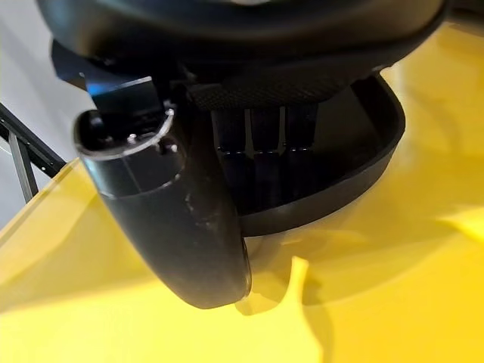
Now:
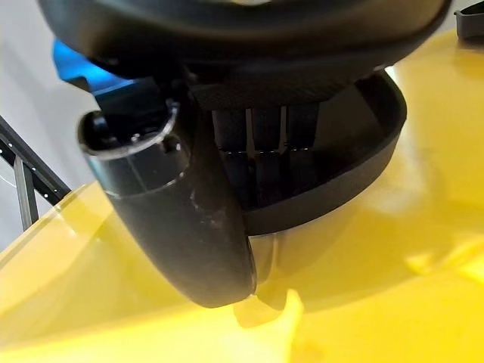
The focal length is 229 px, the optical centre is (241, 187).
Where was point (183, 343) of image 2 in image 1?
[133, 306]
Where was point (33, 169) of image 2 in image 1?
[28, 143]
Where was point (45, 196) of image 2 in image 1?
[43, 169]
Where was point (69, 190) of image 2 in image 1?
[65, 163]
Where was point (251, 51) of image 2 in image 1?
on the gripper
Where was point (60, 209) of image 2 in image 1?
[58, 181]
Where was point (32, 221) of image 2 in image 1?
[32, 194]
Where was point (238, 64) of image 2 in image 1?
on the gripper
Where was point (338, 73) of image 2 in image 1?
on the gripper
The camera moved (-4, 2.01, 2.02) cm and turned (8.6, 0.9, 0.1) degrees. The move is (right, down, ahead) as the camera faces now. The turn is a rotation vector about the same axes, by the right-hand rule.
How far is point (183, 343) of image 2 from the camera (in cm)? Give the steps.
Same point in image 1: (133, 306)
Lens distortion: small
Without the rotation = (133, 306) rotated by (-8.6, -0.9, -0.1) degrees = (118, 355)
Parallax in x = 118 − 183 = -65 px
Pixels from centre = 118 − 241 = -123 px
Depth = (focal length × move right − pixels from centre × move ahead) ÷ parallax = (229 × (-4) − (-123) × 2.02) ÷ (-65) = (-916 − (-248.46)) ÷ (-65) = -667.54 ÷ (-65) = 10.3 cm
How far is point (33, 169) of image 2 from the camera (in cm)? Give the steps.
Same point in image 1: (28, 143)
Lens distortion: small
Without the rotation = (28, 143) rotated by (-8.6, -0.9, -0.1) degrees = (25, 178)
Parallax in y = 178 − 169 = 9 px, too small to triangulate
Depth ≈ 50.8 cm
